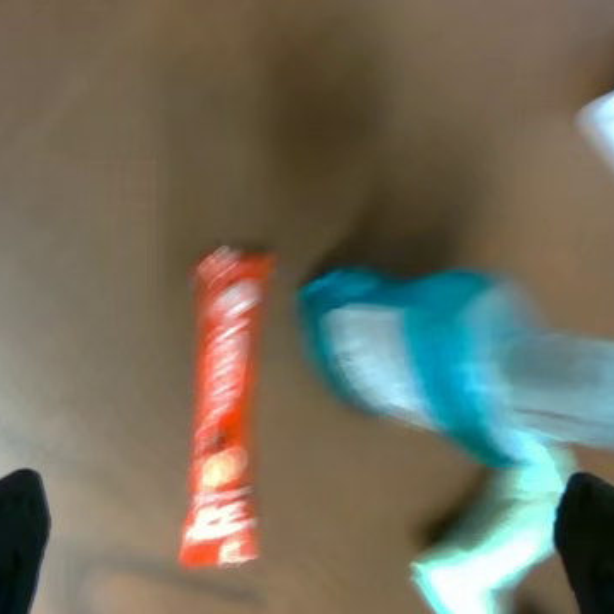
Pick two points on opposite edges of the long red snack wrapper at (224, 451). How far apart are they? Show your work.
Actual size ≈ 16.5 cm
Opposite edges: (218, 565), (235, 250)
Size in pixels = √((235 − 218)² + (565 − 250)²) = 315 px
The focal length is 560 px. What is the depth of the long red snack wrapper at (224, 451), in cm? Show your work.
Depth = focal length × actual size ÷ size in pixels = 560 × 16.5 ÷ 315 = 29.3 cm
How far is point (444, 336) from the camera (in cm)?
21.5
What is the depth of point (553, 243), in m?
0.38
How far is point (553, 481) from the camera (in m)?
0.34
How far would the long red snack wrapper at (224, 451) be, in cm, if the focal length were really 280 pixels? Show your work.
Depth = focal length × actual size ÷ size in pixels = 280 × 16.5 ÷ 315 = 14.7 cm
